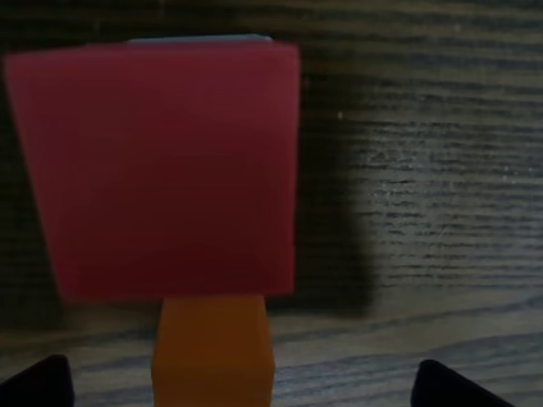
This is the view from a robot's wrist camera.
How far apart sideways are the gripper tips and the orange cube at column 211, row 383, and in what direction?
left by 0.5 cm
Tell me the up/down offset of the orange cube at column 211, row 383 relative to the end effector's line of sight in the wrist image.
up by 1.0 cm
